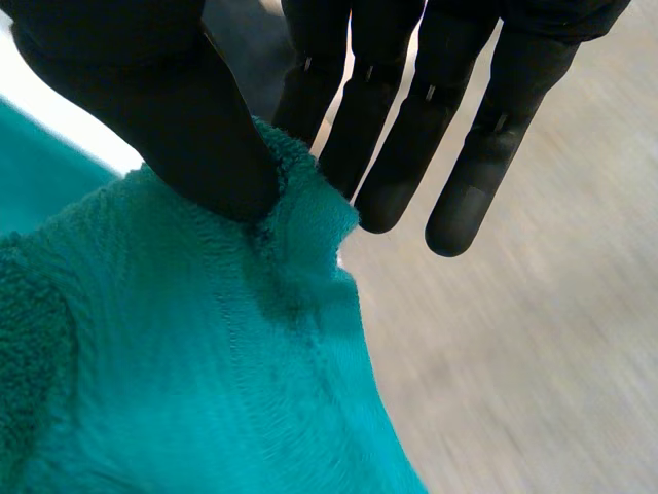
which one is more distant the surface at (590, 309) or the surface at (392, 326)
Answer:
the surface at (392, 326)
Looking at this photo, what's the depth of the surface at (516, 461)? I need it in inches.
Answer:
19.6 in
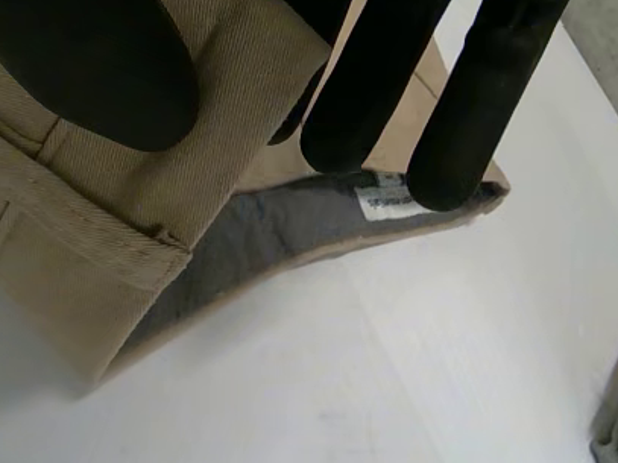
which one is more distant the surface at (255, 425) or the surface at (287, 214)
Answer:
the surface at (287, 214)
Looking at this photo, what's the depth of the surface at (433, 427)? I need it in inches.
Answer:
10.6 in
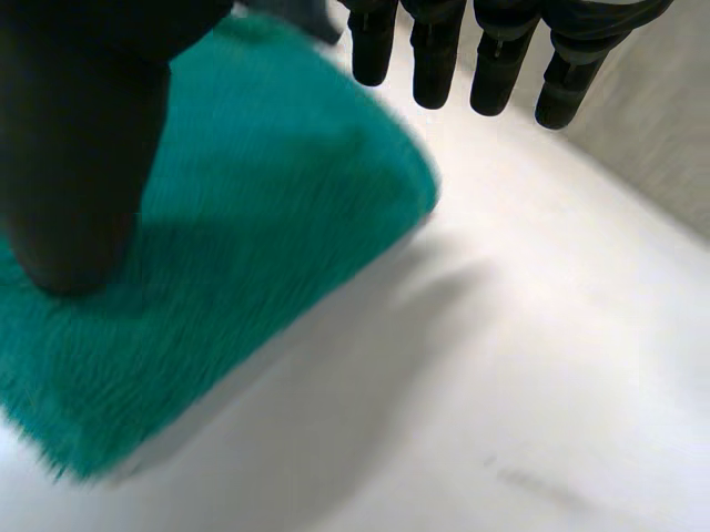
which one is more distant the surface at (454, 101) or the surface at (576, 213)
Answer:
the surface at (454, 101)
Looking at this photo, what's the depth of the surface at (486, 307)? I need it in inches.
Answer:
8.8 in
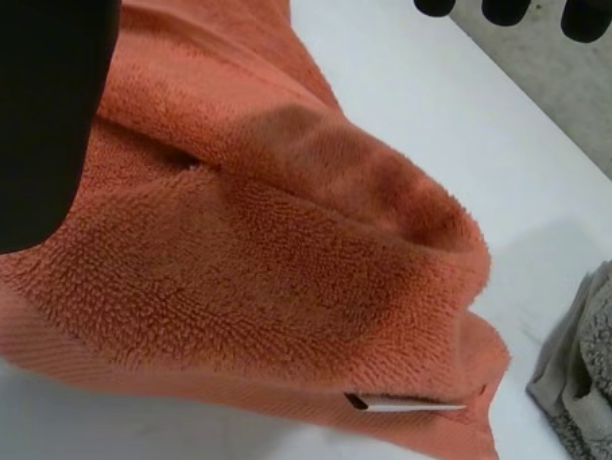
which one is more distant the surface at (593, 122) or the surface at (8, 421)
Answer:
the surface at (593, 122)
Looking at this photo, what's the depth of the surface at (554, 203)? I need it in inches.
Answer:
17.7 in
